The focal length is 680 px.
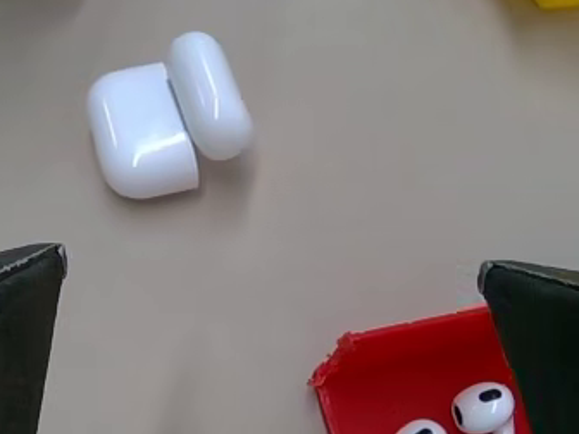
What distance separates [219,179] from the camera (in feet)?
0.770

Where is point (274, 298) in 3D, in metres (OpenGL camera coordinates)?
(-0.005, -0.026, -0.214)

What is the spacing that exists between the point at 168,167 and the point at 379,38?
0.383ft

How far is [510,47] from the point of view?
0.294 meters

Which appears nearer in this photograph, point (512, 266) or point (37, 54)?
point (512, 266)

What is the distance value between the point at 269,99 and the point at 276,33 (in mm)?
35

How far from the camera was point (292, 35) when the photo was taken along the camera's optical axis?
276 mm

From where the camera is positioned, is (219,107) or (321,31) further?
(321,31)

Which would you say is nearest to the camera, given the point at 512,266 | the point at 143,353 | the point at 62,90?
the point at 512,266

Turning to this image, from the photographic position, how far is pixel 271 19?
11.00 inches

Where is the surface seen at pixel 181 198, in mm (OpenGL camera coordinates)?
(-36, 6, -228)

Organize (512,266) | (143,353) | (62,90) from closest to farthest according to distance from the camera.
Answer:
(512,266)
(143,353)
(62,90)

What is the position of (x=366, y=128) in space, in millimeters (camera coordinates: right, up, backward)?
(28, 33, -258)

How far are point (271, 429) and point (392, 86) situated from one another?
5.64 inches

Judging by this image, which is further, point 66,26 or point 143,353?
point 66,26

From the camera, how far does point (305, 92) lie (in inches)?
10.32

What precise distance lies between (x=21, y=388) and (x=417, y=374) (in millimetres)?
146

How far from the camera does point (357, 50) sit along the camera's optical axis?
27.8 cm

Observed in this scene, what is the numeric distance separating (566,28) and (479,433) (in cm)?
19.4

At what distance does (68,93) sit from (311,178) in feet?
0.306

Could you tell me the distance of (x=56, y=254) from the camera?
9.6 centimetres

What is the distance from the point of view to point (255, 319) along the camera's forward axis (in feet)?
0.688

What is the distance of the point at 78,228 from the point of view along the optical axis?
0.215 metres
